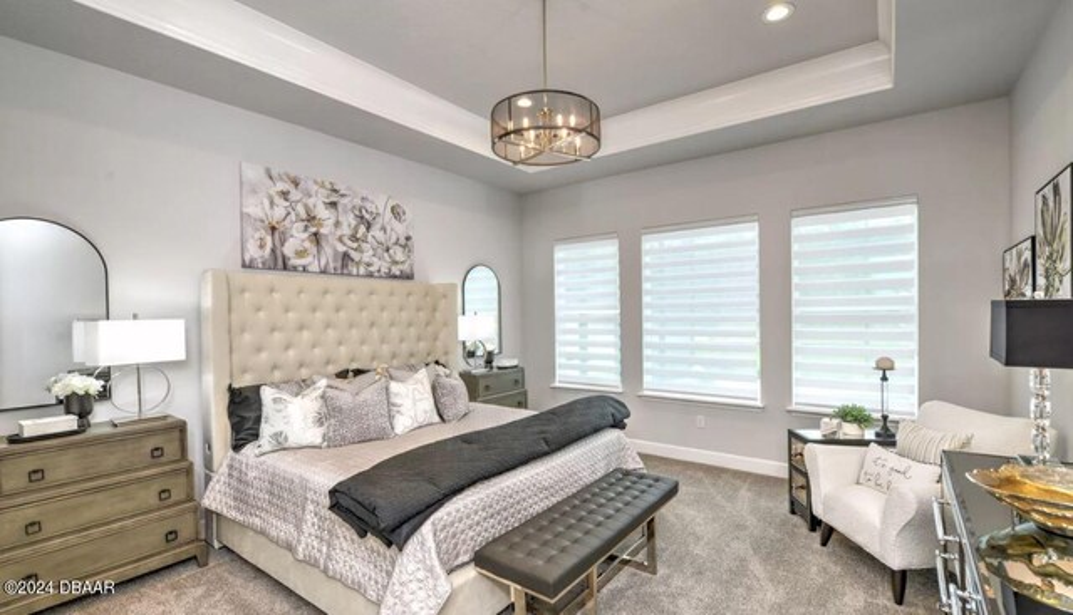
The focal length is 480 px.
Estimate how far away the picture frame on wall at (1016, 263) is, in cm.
288.5
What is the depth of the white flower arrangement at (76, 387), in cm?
249.8
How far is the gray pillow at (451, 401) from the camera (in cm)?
366.4
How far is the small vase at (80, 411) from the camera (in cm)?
254.3
